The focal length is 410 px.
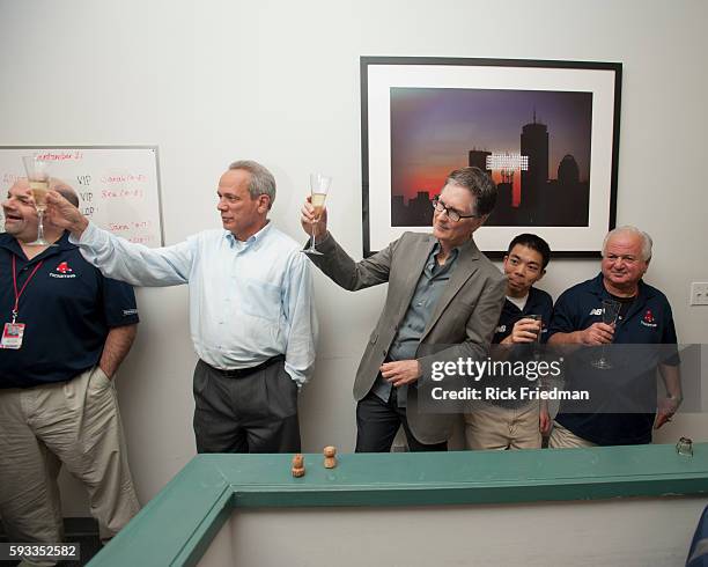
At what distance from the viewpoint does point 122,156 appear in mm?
2027

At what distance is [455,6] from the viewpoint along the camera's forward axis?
2016 millimetres

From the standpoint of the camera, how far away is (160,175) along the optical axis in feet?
6.73

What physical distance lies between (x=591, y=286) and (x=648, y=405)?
0.59 metres

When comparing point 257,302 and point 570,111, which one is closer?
point 257,302

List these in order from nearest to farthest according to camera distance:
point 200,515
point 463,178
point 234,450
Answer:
1. point 200,515
2. point 463,178
3. point 234,450

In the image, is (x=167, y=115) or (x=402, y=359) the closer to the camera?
(x=402, y=359)

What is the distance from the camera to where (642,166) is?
2197 millimetres

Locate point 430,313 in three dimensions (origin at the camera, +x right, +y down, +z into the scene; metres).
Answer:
(0.30, 0.12, 1.63)

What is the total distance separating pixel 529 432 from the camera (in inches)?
73.7

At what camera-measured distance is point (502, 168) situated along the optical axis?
2.15 meters

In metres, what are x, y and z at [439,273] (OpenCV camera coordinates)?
(0.34, -0.04, 1.65)

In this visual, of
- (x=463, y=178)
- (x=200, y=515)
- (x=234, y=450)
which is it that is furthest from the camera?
(x=234, y=450)

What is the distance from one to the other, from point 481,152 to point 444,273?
2.80 ft

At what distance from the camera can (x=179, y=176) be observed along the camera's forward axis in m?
2.05

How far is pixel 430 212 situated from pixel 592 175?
886mm

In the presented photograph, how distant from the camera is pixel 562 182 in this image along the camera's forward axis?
217 centimetres

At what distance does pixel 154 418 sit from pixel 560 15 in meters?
2.94

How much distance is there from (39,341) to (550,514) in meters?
1.99

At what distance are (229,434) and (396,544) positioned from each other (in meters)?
1.12

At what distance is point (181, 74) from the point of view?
199cm

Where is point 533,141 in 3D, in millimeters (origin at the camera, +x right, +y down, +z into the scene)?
(935, -736, 2141)

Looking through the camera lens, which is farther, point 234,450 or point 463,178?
point 234,450
